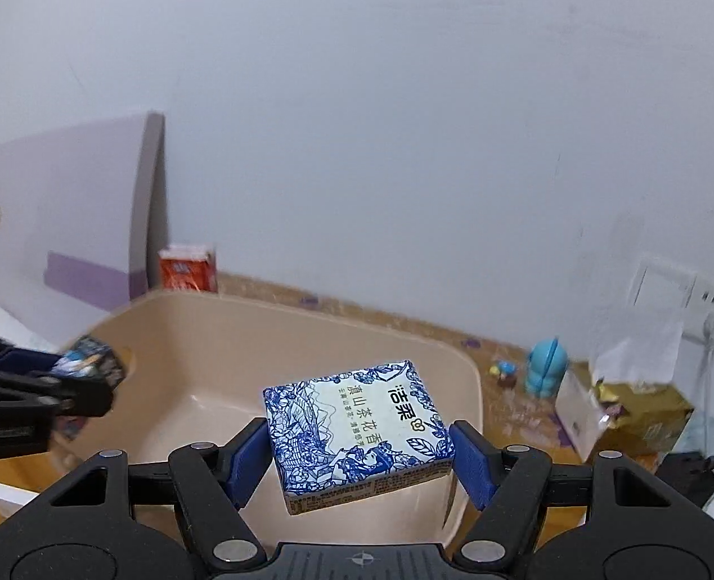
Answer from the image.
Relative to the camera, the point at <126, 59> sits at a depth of 66.0 cm.
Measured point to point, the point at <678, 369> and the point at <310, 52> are 68.7 cm apart.
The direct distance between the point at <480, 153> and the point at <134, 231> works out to 58.4 cm.
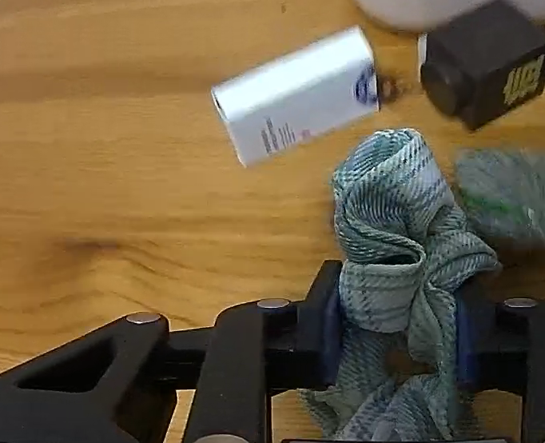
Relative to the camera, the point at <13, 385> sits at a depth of 7.9 cm.
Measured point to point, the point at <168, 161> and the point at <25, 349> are 9.5 cm apart.
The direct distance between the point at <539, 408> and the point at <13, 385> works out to 7.1 cm.
